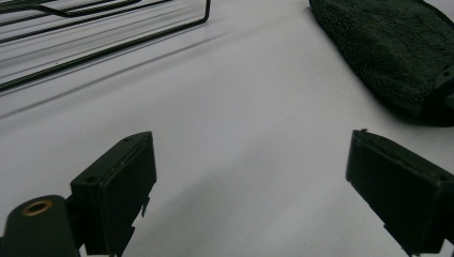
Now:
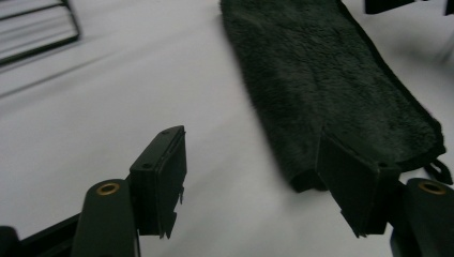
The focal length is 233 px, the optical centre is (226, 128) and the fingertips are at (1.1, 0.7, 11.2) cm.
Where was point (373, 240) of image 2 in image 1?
out of view
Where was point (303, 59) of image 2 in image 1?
[393, 35]
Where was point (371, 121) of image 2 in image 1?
out of view
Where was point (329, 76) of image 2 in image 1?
[418, 48]
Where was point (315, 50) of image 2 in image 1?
[401, 29]
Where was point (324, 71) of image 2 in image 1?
[413, 44]
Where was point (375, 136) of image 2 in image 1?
out of view
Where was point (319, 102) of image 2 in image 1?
[416, 66]
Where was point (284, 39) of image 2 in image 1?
[372, 20]
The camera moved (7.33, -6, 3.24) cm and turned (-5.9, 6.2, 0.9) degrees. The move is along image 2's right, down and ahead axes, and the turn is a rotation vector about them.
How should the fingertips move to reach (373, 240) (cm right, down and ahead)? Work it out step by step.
Match in image 1: out of view, so can't triangulate
Depth: about 15.5 cm
Right of the camera: about 9.9 cm
Down from the camera: about 7.6 cm
Offset = (right, down, depth) - fingertips = (9.9, 7.6, 15.5) - (1.1, 0.7, 11.2) = (8.8, 6.9, 4.3) cm
If I closed now, would that point be between the fingertips? no
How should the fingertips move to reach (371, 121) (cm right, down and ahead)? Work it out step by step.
Match in image 1: out of view, so can't triangulate
Depth: about 19.0 cm
Right of the camera = (x - centre x) * depth / focal length = (371 - 226) * 19.0 / 233 = 11.8 cm
Down from the camera = (y - centre y) * depth / focal length = (121 - 128) * 19.0 / 233 = -0.6 cm
Offset = (right, down, depth) - fingertips = (11.8, -0.6, 19.0) - (1.1, 0.7, 11.2) = (10.7, -1.3, 7.8) cm
If I closed now, would that point be between the fingertips? no
